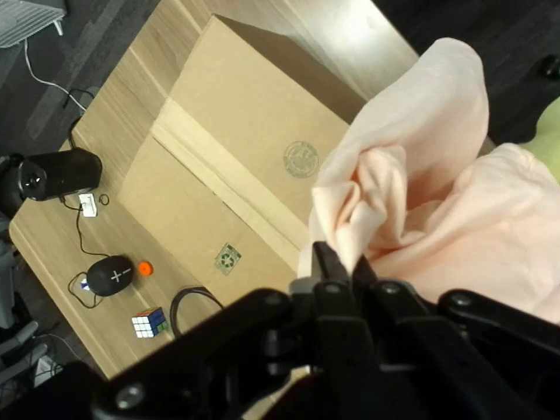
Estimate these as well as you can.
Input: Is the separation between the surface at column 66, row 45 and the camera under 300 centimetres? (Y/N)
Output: Y
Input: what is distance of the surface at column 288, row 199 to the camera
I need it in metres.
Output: Roughly 0.607 metres
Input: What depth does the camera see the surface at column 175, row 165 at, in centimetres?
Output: Roughly 67.6 centimetres
